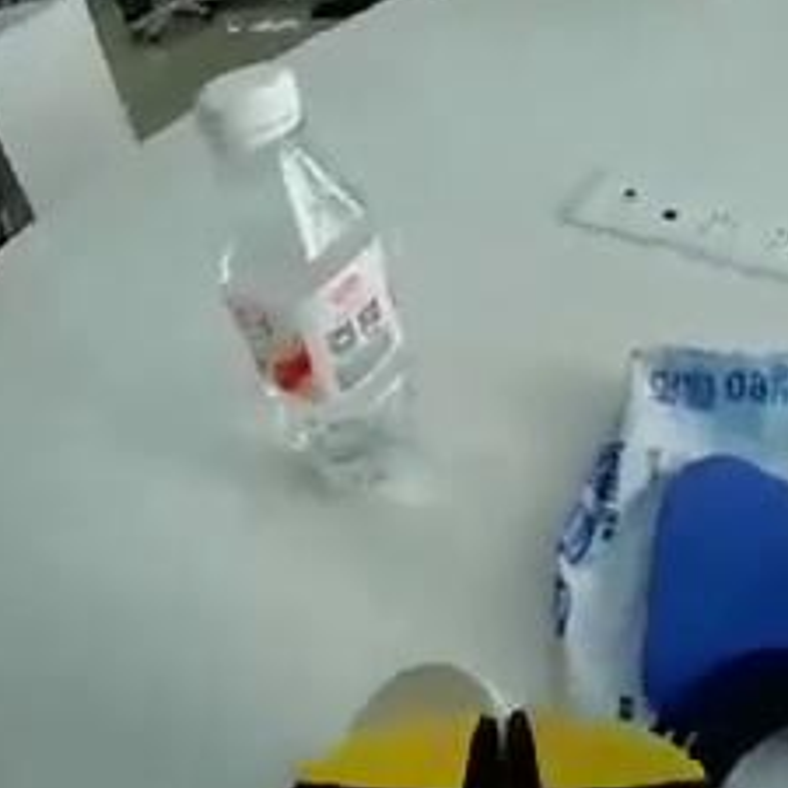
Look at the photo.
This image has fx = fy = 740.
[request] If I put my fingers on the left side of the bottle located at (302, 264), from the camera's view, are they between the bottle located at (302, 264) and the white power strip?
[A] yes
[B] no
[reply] [B] no
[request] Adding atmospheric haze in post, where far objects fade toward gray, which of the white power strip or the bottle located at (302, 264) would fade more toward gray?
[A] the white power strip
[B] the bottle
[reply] [A] the white power strip
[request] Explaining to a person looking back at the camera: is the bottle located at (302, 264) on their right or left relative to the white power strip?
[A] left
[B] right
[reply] [B] right
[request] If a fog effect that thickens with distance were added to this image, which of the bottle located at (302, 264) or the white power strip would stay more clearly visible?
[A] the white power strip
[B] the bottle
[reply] [B] the bottle
